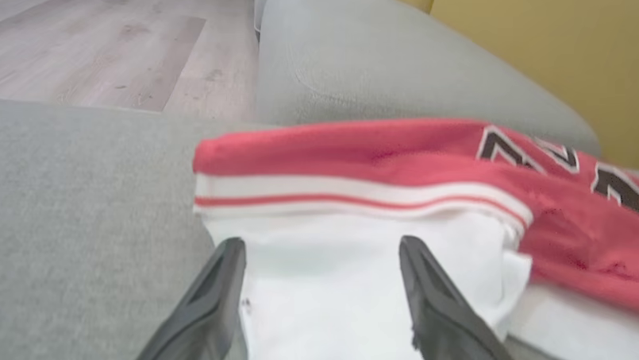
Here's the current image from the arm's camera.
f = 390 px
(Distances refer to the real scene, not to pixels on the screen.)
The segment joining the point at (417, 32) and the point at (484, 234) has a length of 82.9 centimeters.
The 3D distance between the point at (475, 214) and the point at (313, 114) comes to 39.6 centimeters.
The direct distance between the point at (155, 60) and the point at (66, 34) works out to 38.9 centimeters.
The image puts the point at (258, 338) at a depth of 13.6 centimeters.
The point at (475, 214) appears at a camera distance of 16.5 centimeters.
